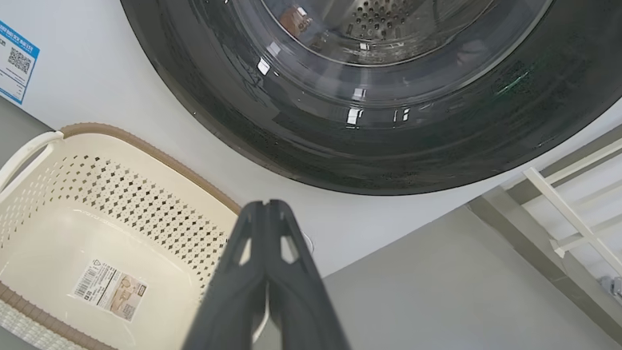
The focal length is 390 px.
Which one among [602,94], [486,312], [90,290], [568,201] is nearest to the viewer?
[602,94]

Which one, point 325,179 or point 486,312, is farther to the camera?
point 486,312

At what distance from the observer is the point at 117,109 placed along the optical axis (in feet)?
1.48

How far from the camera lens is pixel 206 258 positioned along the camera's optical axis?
1.717 ft

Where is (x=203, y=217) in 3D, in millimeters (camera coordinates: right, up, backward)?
(-140, -55, -502)

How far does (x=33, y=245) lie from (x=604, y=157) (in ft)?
5.21

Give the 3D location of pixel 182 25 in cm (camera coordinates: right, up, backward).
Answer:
(-11.8, 13.6, -33.8)

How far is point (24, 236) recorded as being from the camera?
16.71 inches

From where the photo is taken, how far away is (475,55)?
0.37 meters

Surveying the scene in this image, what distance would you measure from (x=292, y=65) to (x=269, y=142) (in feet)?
0.28

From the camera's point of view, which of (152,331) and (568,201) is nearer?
(152,331)

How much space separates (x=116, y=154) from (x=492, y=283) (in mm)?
1128

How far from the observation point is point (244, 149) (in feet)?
1.37

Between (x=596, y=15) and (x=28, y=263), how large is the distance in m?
0.59

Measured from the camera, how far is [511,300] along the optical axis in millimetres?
1231

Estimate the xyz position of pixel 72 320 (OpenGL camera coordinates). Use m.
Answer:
(-0.264, -0.162, -0.420)

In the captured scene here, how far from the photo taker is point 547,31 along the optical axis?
1.060 ft

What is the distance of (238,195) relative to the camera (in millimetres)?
529

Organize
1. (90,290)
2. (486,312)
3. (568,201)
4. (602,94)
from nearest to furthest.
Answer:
(602,94)
(90,290)
(486,312)
(568,201)

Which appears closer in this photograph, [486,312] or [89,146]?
[89,146]

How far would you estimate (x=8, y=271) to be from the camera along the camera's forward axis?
0.40 metres

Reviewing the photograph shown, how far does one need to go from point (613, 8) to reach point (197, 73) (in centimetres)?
34.7

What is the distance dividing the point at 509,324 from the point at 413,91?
985 mm
